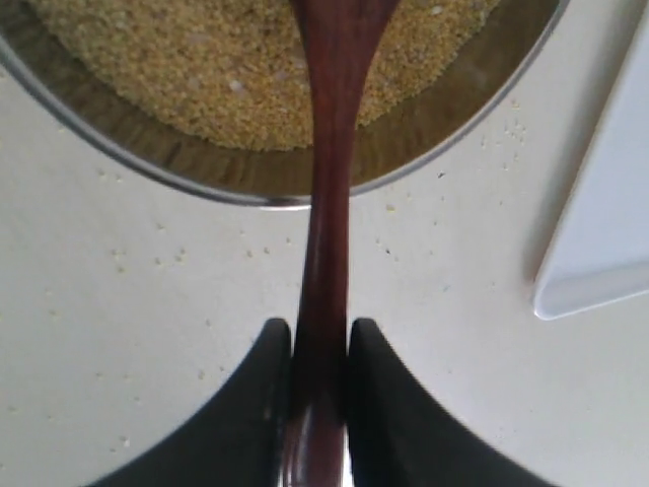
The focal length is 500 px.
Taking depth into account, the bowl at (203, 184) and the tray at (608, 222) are 28.7 centimeters apart.
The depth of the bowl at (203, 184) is 10.7 centimeters.
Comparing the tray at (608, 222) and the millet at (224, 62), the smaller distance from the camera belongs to the millet.
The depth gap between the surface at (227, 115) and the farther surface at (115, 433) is 9.5 centimeters.
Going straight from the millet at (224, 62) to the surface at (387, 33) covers 4.3 centimeters.
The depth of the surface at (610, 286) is 34.4 centimeters.
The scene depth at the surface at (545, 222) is 28.6 centimeters.
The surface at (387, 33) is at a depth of 12.9 centimeters.
